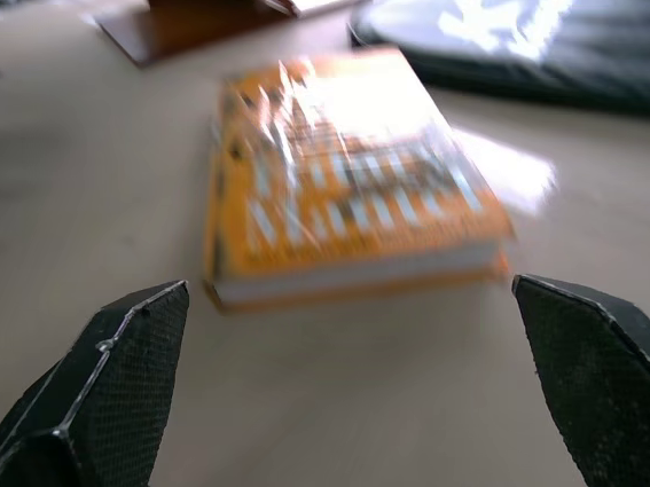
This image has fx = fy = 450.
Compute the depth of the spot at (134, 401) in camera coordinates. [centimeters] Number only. 7.1
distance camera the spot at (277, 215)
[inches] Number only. 8.2
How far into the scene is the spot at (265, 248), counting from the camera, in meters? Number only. 0.196
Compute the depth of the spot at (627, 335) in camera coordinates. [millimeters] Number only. 69
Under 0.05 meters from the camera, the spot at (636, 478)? nope
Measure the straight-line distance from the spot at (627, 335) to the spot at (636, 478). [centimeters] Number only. 2.0
